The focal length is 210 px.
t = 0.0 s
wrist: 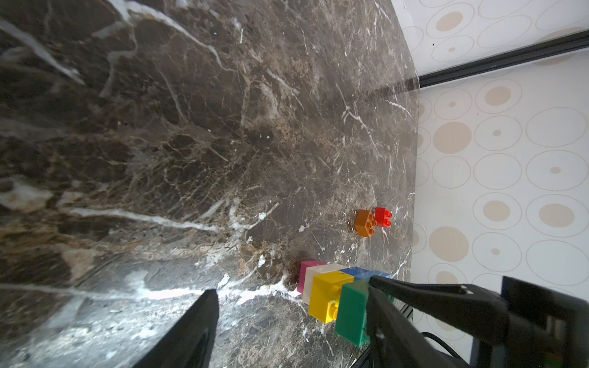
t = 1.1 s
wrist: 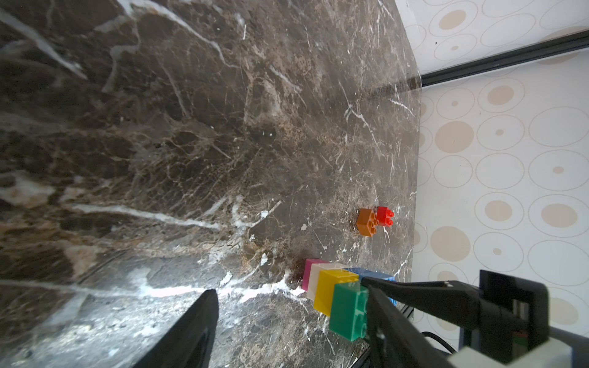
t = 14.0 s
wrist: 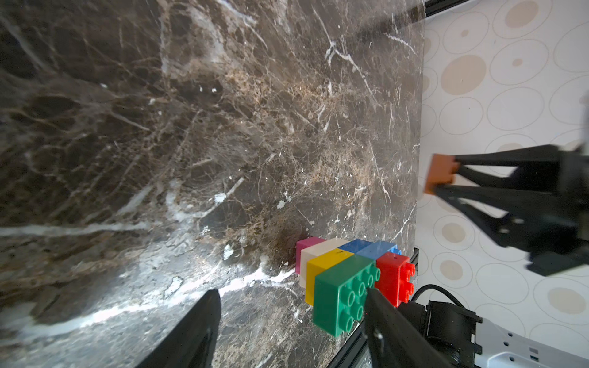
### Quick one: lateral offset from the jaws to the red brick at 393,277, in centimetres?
8.4 right

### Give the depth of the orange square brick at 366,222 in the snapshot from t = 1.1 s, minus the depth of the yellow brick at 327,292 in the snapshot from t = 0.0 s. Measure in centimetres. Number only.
15.5

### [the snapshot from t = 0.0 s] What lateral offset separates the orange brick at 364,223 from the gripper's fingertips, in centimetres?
11.8 right

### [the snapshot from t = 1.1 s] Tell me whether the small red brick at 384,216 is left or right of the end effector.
right

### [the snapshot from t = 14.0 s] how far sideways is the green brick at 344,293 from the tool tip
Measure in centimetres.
3.4 right

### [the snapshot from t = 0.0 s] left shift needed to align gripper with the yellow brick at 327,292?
no

